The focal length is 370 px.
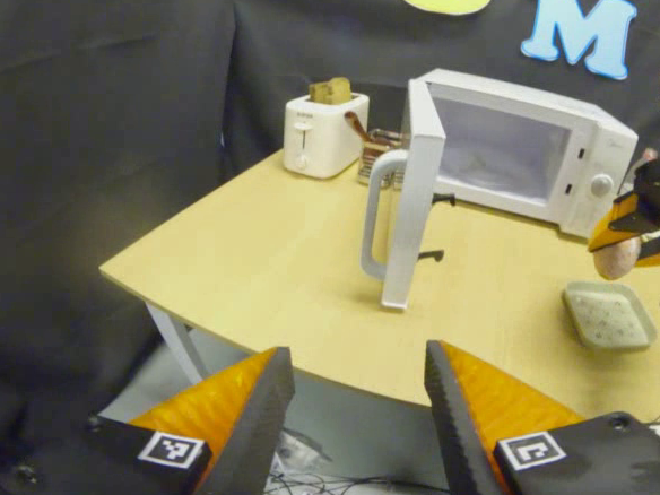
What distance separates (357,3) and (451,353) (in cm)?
111.6

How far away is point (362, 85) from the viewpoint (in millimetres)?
989

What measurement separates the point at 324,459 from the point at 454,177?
2.844 feet

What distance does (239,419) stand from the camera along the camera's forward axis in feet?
0.303

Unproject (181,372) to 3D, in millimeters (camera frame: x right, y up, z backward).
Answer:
(-476, -466, -1026)

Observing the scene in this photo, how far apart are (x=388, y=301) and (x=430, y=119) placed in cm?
25.4

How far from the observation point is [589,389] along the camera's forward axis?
0.329 meters

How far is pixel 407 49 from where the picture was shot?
89.2 centimetres

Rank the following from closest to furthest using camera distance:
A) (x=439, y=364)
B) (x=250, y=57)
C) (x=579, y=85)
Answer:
1. (x=439, y=364)
2. (x=579, y=85)
3. (x=250, y=57)

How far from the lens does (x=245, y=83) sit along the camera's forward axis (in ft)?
3.462

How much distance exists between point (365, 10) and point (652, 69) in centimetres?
97.3

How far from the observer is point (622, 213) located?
0.275 m

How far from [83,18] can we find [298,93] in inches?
28.45

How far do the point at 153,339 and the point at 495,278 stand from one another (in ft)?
3.331

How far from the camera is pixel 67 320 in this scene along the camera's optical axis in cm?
70.9

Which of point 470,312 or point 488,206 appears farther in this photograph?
point 488,206

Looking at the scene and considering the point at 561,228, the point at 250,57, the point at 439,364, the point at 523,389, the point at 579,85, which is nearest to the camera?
the point at 523,389

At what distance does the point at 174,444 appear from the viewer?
0.069 metres

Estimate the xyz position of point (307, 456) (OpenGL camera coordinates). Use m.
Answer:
(-0.071, -0.633, -0.806)

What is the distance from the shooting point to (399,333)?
1.394 ft

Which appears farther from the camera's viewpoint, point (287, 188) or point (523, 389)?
point (287, 188)

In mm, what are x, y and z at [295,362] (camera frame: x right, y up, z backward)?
(-40, -145, -382)

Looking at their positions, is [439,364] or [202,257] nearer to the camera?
[439,364]
